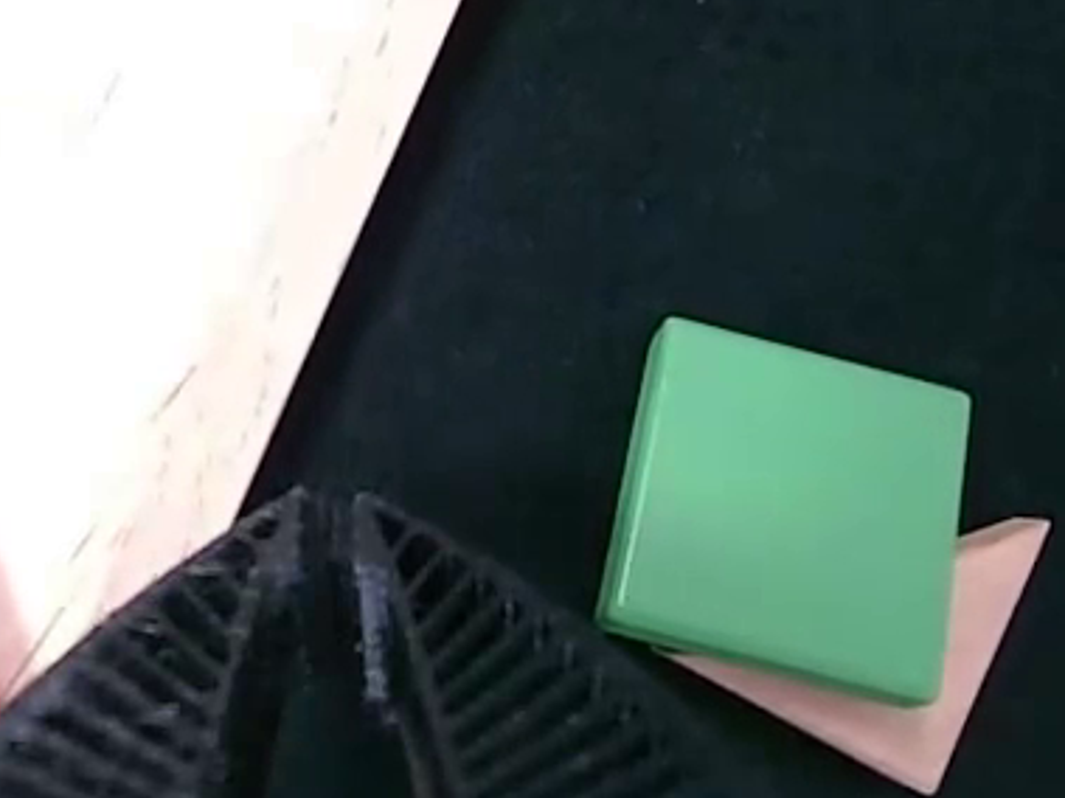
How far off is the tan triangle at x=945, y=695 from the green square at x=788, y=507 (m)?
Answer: 0.030 m
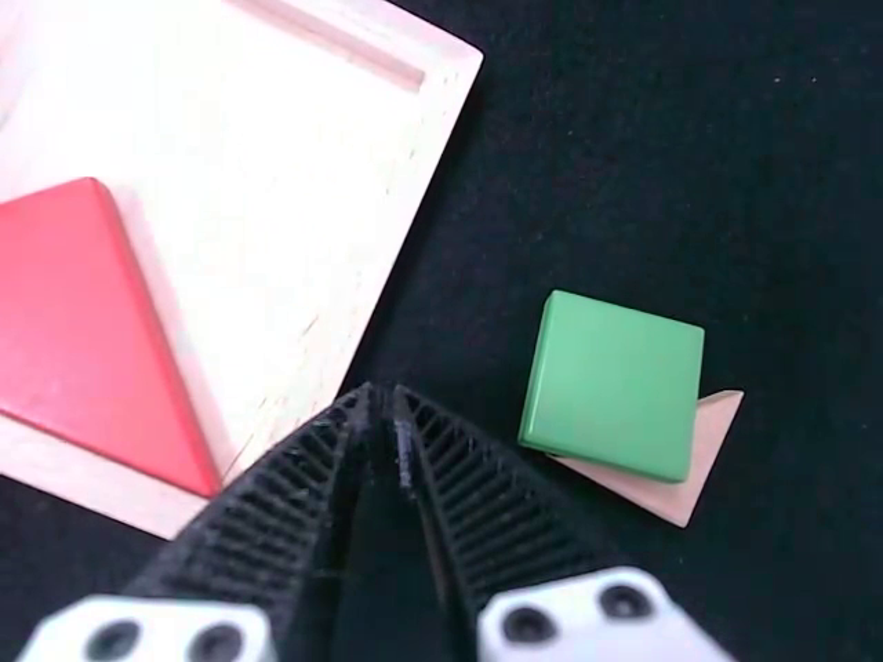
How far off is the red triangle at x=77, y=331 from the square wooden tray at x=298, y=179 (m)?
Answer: 0.055 m
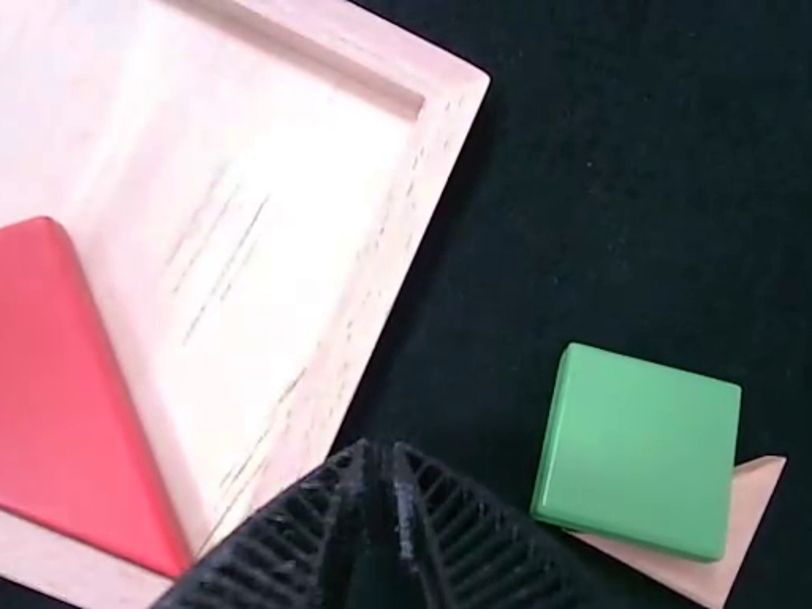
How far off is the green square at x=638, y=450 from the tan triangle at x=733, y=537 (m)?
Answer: 0.029 m
